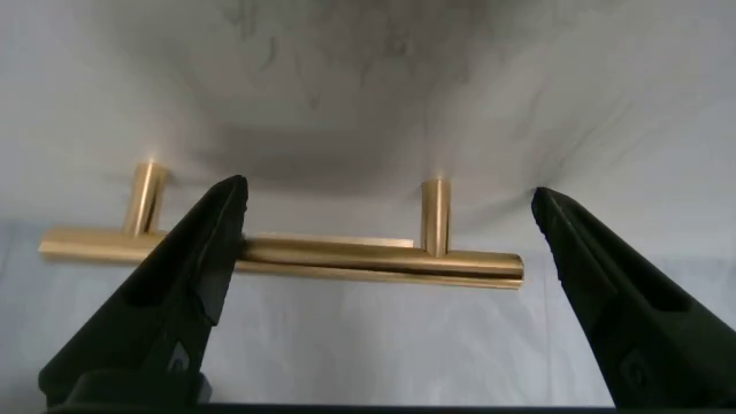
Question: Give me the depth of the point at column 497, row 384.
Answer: Approximately 50.3 cm.

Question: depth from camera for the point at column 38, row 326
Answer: Looks like 49.9 cm.

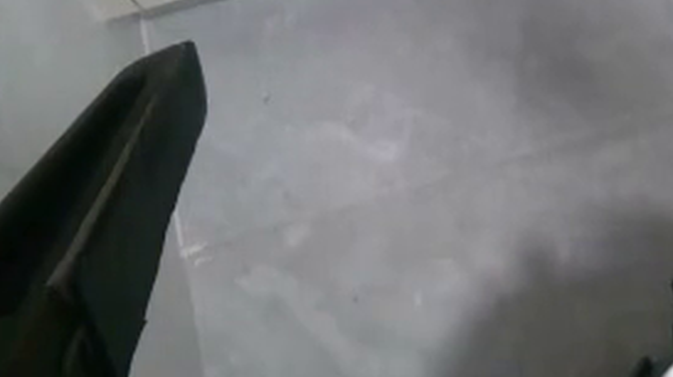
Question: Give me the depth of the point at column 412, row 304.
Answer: Approximately 79.9 cm.

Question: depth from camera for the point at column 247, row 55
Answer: Looks like 87.8 cm.

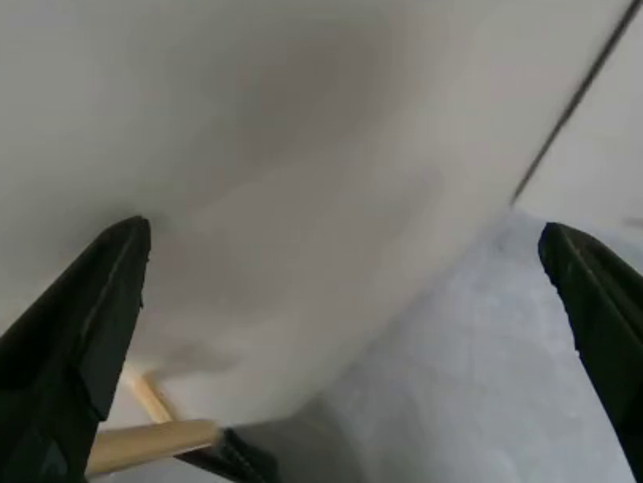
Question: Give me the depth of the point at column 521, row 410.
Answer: Approximately 71.7 cm.

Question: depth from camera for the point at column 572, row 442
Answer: Looks like 69.9 cm.

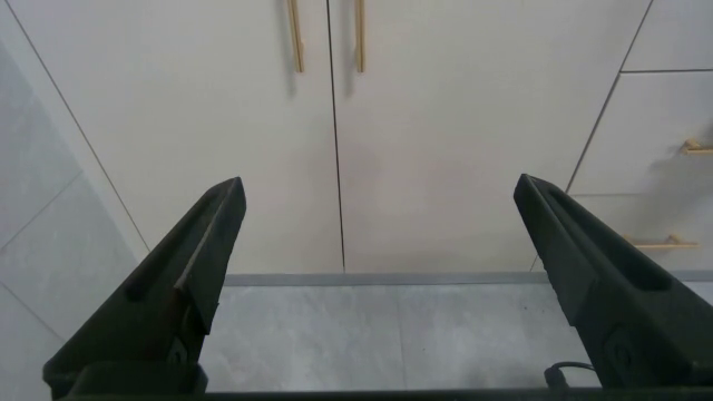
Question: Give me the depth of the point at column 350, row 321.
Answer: Approximately 82.1 cm.

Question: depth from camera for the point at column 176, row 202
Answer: Looks like 65.1 cm.

